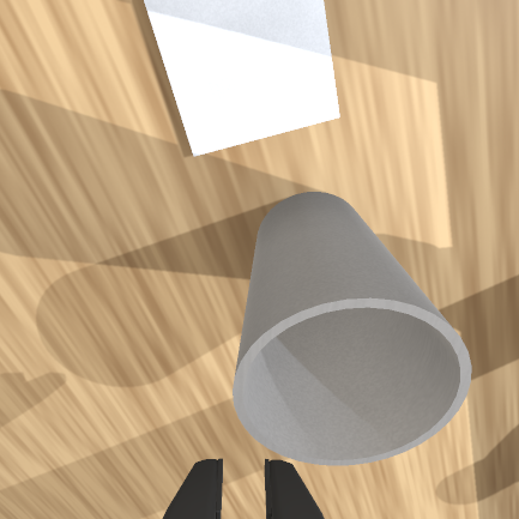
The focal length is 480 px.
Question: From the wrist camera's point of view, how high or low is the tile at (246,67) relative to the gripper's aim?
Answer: Up: 10.1 centimetres.

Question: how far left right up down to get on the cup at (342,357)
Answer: Right: 3.9 centimetres, up: 0.0 centimetres.

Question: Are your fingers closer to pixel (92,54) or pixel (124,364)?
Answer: Pixel (124,364).

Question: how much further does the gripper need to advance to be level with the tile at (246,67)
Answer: 9.1 centimetres.

